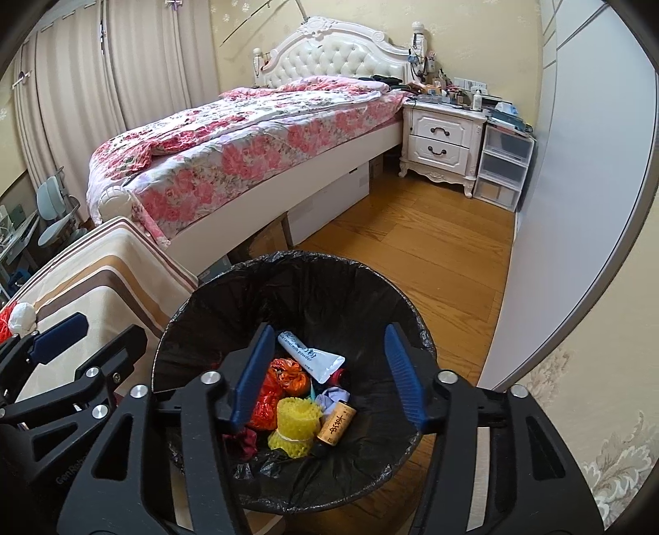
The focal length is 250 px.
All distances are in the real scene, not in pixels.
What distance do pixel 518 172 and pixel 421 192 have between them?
663 mm

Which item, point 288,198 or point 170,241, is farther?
point 288,198

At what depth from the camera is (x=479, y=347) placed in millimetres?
726

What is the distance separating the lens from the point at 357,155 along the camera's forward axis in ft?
3.907

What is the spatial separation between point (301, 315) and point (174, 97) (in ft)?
9.981

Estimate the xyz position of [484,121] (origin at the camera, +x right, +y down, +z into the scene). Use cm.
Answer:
(86.7, -81.3, 106.4)

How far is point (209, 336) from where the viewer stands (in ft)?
0.879

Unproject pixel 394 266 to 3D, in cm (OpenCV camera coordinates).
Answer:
(26.9, 0.2, 104.3)

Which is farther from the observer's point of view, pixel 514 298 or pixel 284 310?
pixel 514 298

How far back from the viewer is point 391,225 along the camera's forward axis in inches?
49.36

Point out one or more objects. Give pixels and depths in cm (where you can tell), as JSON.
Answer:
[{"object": "bin", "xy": [288, 296], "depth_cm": 31.9}, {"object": "foam net", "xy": [293, 424]}, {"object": "tube", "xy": [309, 356], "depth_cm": 29.5}, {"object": "floor", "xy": [432, 255], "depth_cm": 107.4}, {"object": "can", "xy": [337, 424], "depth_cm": 22.3}]

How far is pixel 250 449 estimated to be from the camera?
211mm

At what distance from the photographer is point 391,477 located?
123 millimetres

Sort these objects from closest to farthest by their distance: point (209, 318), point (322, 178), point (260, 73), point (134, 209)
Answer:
point (209, 318)
point (134, 209)
point (322, 178)
point (260, 73)

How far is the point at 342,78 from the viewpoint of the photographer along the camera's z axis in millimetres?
1364

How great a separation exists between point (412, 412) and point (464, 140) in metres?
1.585

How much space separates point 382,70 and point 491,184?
1.169 metres

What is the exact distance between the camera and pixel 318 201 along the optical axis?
1.155 metres
